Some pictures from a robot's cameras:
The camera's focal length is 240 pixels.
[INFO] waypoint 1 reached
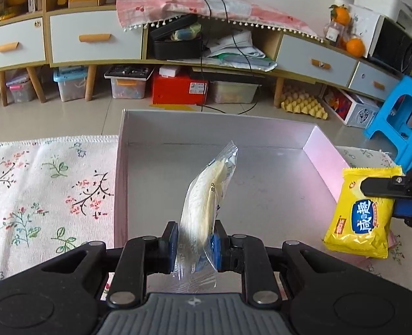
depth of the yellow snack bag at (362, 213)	17.6 centimetres
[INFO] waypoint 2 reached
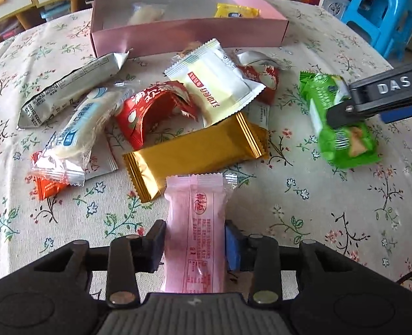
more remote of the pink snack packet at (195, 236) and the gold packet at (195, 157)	The gold packet
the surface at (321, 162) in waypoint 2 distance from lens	20.8 centimetres
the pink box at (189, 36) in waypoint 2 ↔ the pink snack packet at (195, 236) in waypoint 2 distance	23.0 centimetres
